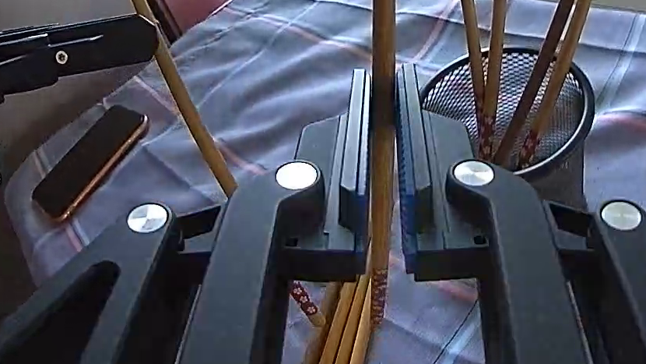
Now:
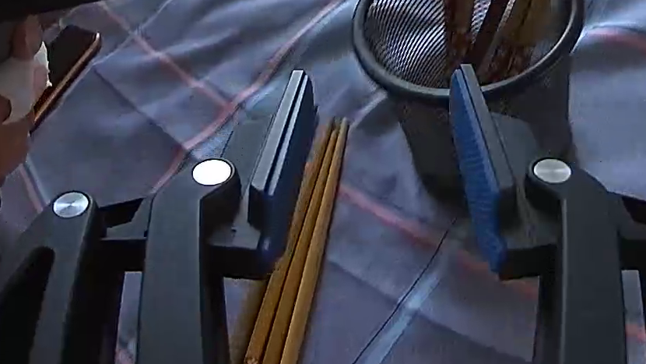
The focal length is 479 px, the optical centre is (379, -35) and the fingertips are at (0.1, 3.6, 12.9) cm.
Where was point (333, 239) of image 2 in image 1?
[384, 299]
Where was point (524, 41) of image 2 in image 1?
[546, 130]
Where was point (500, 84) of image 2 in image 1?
[528, 170]
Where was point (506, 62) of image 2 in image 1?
[532, 149]
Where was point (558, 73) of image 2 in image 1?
[575, 156]
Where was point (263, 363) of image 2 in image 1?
out of view
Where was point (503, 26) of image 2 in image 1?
[527, 119]
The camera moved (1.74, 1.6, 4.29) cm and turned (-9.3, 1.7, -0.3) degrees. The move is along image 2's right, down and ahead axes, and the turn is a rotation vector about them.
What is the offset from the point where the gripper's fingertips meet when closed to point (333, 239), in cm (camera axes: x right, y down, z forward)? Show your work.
Match in image 1: (384, 299)
Lens distortion: too large to triangulate
Depth ≈ 20.8 cm
Right of the camera ≈ -2.3 cm
Down from the camera ≈ 13.5 cm
From the fingertips = (right, down, depth) - fingertips = (-2.3, 13.5, 20.8) - (0.1, 3.6, 12.9) = (-2.4, 9.9, 7.9) cm
Would closing now pinch that exact spot? no
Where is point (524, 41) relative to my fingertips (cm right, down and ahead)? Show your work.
Match in image 1: (546, 130)
Lens distortion: too large to triangulate
Depth ≈ 18.6 cm
Right of the camera ≈ 5.9 cm
Down from the camera ≈ 3.1 cm
From the fingertips = (right, down, depth) - fingertips = (5.9, 3.1, 18.6) - (0.1, 3.6, 12.9) = (5.8, -0.5, 5.7) cm
Would closing now pinch that exact spot? no
